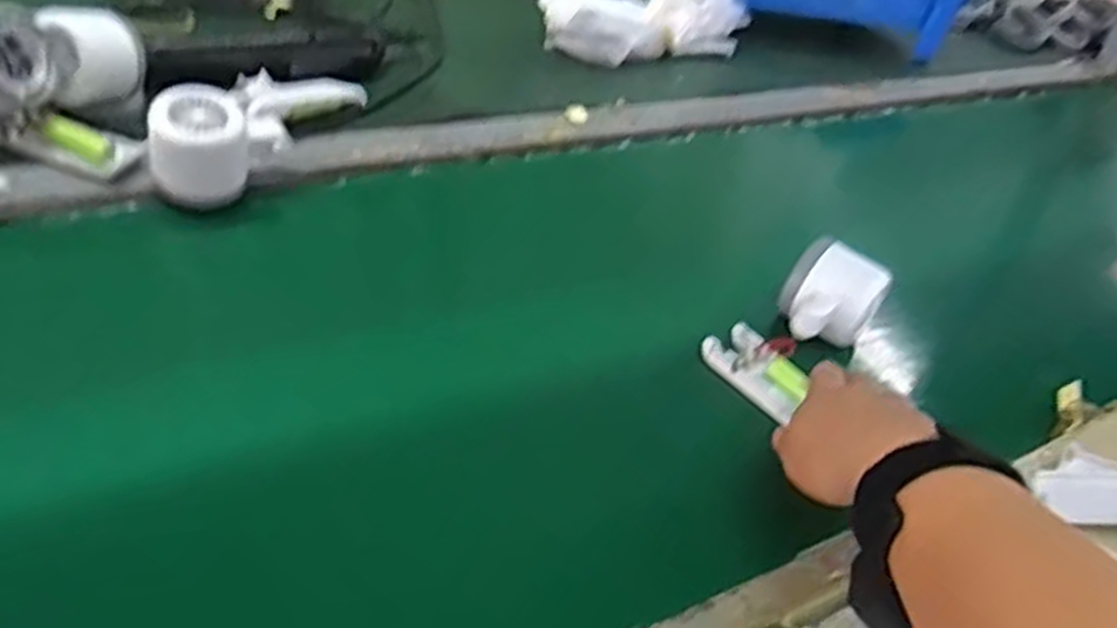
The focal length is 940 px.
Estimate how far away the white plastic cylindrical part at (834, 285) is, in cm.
60.6
